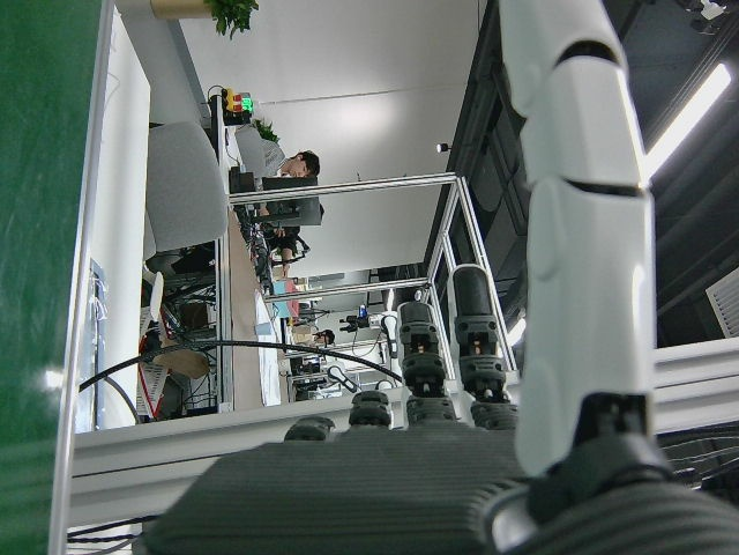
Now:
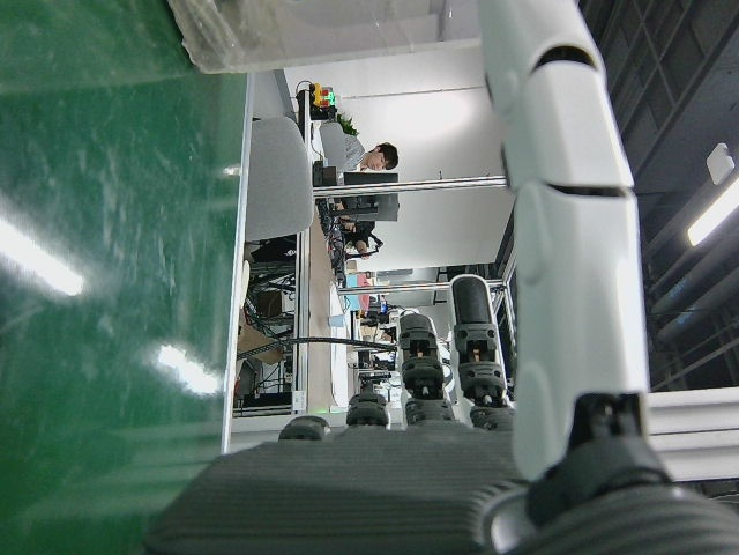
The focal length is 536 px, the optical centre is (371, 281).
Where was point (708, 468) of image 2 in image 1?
hidden
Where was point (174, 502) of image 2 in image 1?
on the gripper
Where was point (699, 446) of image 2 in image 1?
hidden
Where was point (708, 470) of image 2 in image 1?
hidden
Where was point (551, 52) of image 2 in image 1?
moved
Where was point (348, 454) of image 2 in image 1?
on the gripper
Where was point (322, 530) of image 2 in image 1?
on the gripper
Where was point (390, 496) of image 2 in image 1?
on the gripper
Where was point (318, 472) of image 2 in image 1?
on the gripper
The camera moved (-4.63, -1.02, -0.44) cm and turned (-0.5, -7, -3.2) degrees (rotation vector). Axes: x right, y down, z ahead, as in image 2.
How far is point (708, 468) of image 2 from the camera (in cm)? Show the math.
Match in image 1: hidden, so can't triangulate
Estimated depth ~ 39.0 cm
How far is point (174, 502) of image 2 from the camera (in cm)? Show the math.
Match in image 1: it moves with the camera, so can't triangulate
Estimated depth ~ 8.0 cm
